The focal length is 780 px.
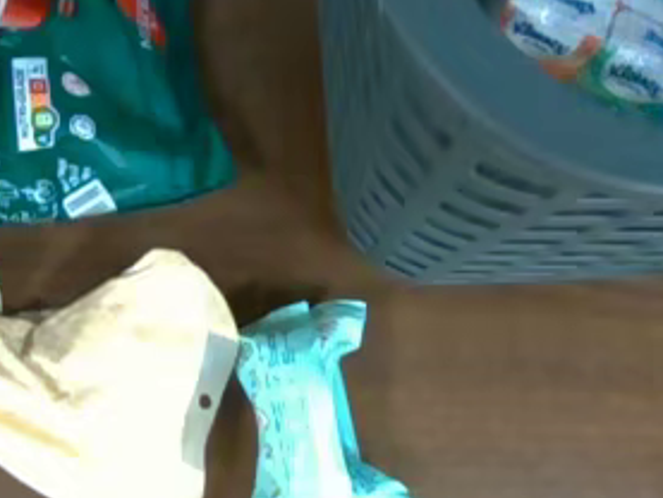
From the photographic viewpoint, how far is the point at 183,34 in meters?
0.45

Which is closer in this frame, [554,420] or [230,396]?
[230,396]

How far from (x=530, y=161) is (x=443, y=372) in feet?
0.97

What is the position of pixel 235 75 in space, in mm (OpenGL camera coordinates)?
(-58, 102, -468)

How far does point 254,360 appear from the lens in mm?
377

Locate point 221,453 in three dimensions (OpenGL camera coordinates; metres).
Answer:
(-0.059, -0.109, -0.404)

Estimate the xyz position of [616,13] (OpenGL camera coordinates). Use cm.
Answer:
(13.7, 11.3, -39.7)

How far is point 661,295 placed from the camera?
47.4cm

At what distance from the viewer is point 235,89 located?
46.5 centimetres

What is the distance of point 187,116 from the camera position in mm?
425

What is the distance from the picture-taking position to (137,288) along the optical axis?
0.38 meters

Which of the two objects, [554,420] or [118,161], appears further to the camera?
[554,420]

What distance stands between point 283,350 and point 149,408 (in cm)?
7.2

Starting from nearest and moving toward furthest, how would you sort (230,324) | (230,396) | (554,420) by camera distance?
(230,324), (230,396), (554,420)

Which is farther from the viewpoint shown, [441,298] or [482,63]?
[441,298]

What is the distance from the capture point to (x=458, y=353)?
44.2cm

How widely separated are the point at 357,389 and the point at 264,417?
0.231 feet

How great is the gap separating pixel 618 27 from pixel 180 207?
0.794 ft

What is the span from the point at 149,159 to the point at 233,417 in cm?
14.2

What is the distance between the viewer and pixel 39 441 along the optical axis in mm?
368

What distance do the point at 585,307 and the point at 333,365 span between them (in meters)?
0.17

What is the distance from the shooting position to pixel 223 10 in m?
0.48

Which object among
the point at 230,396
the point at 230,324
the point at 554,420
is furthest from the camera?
the point at 554,420
